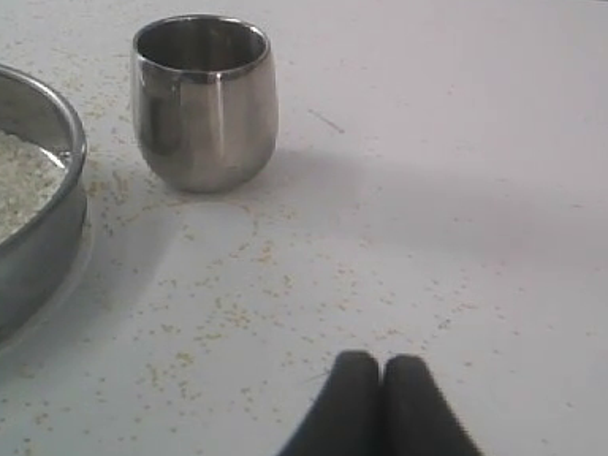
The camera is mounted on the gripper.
**To pick up the small steel cup, how wide is it across?
[A] 14cm
[B] 7cm
[C] 55cm
[D] 28cm**
B

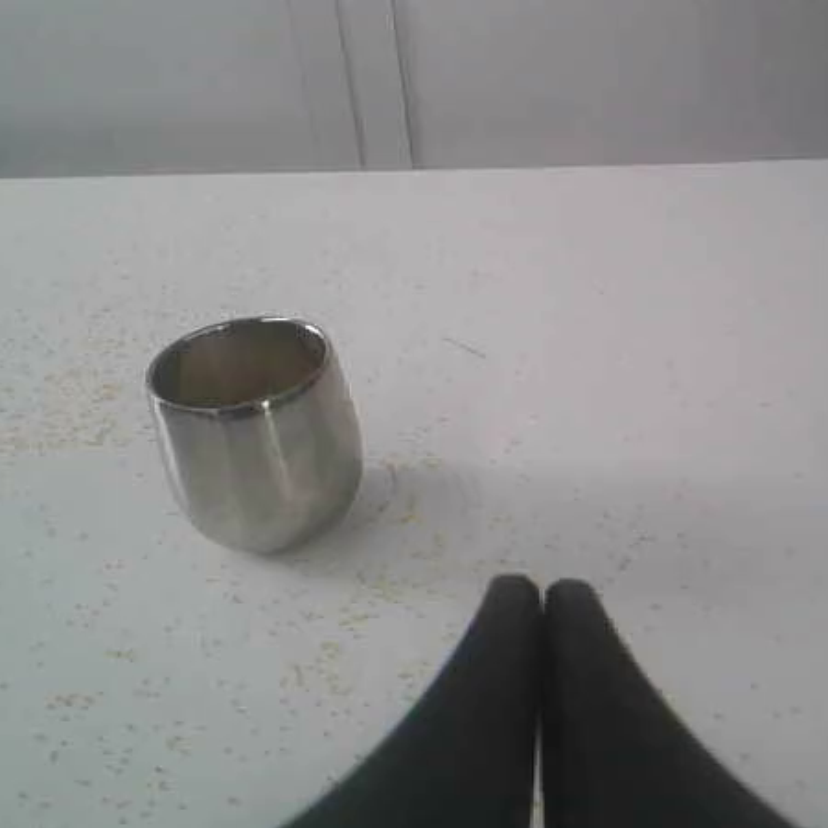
**To pick up the small rounded steel cup, how wide is it across?
[A] 32cm
[B] 12cm
[C] 19cm
[D] 7cm**
D

